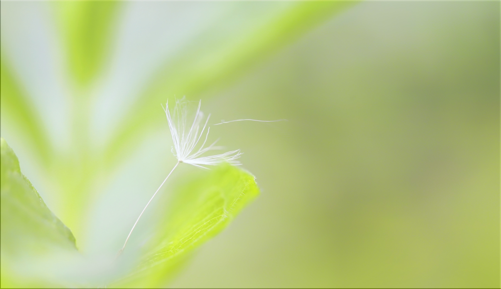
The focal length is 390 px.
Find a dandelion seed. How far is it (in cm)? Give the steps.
Pixel: (189, 144)
Endpoints: (117, 255), (200, 100)
Size in the image = √((200 - 117)² + (255 - 100)²) = 176 px
Actual size ≈ 1.6 cm
Distance = focal length · actual size / size in the image = 390 · 1.6 / 176 = 3.5 cm
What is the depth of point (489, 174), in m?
0.048
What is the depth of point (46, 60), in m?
0.045
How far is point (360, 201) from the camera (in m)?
0.049
